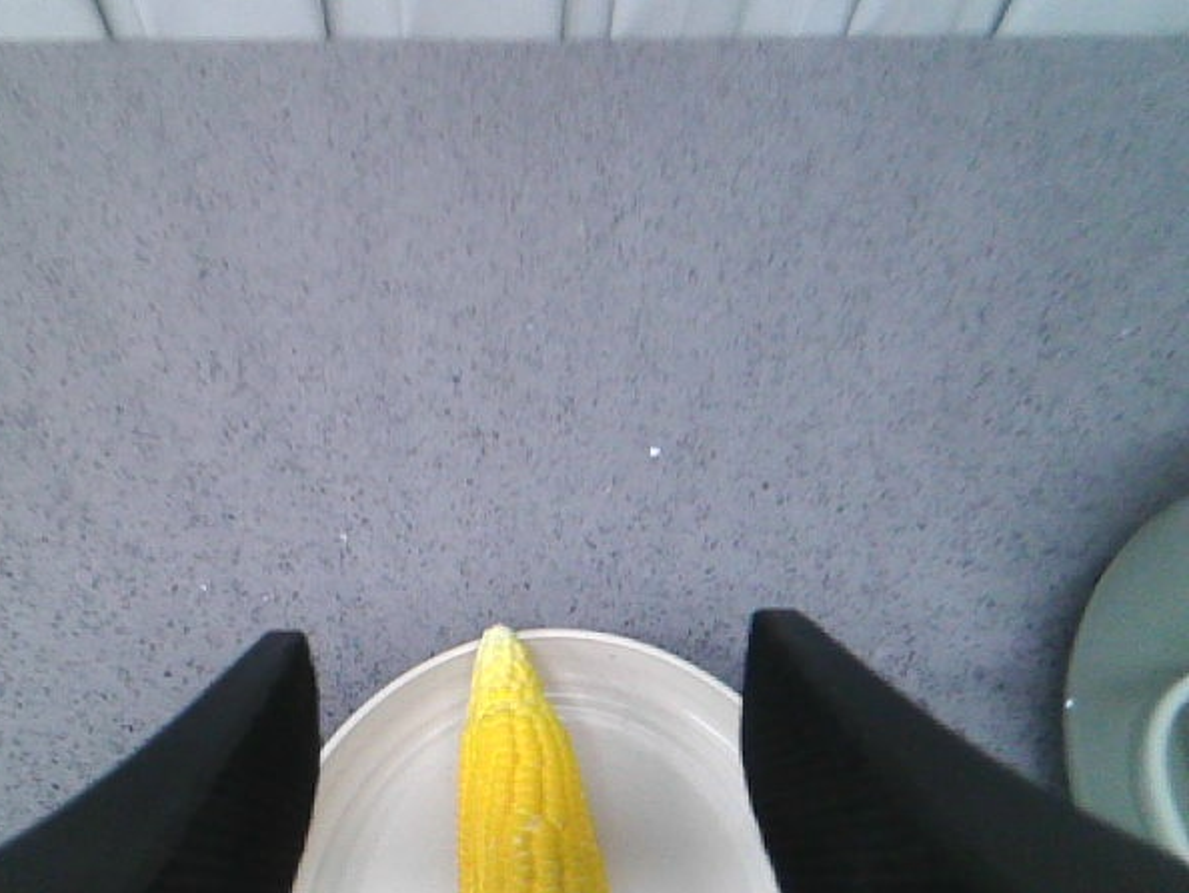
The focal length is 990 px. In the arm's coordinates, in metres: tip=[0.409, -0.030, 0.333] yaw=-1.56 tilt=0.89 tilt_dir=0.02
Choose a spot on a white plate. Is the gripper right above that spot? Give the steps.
White plate: at (653, 723)
Where the gripper would land: (513, 875)
Error right in the picture ≈ 0.051 m
Error up in the picture ≈ 0.053 m
Picture right, in the arm's axes = (cos(yaw), sin(yaw)) = (cos(-1.56), sin(-1.56)) = (0.011, -1.000)
Picture up, in the arm's axes = (-sin(yaw), cos(yaw)) = (1.000, 0.011)
Move = error right * picture right + error up * picture up = 0.051 * (0.011, -1.000) + 0.053 * (1.000, 0.011) = (0.054, -0.050) m
Goal = tip + move = (0.409, -0.030) + (0.054, -0.050) = (0.463, -0.080) m
Distance to move = sqrt(0.054^2 + (-0.050)^2) = 0.074 m
Lined up (within 0.02 m)? 0.074 >= 0.02, so no
